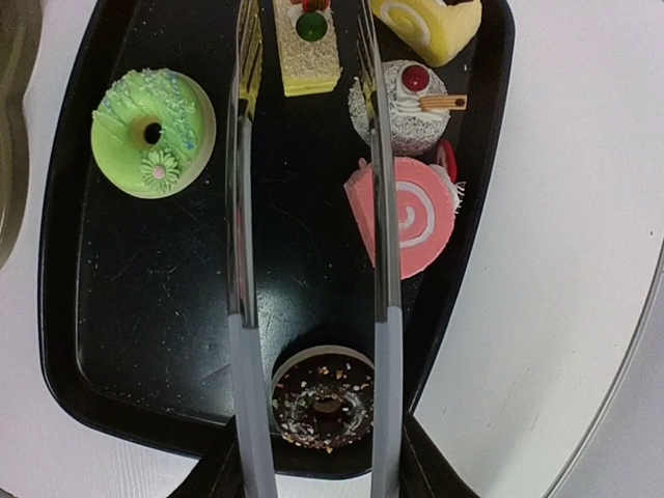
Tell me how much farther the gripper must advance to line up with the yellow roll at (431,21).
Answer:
Around 4.8 inches forward.
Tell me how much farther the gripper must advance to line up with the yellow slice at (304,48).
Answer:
Around 4.6 inches forward.
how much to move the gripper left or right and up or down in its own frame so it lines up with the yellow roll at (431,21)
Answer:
The gripper should go 2.2 inches right and 4.9 inches up.
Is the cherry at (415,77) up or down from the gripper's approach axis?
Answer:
To aim directly at the cherry at (415,77), the end effector must shift, in its own frame, up.
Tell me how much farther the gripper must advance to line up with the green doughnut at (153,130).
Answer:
Around 4.8 inches forward.
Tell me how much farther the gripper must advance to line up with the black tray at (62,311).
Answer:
Around 3.4 inches forward.
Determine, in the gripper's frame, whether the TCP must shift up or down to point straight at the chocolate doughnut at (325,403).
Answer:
You'd move down.
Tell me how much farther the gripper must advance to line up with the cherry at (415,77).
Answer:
Around 4.5 inches forward.
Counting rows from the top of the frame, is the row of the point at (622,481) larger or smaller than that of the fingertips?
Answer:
The row number is larger for the point at (622,481).
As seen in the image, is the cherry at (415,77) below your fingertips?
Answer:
No.
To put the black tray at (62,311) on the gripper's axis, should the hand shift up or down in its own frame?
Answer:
For pointing at the black tray at (62,311), the required vertical shift in the tool frame is down.
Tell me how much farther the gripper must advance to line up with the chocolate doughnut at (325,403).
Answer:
Around 2.8 inches forward.
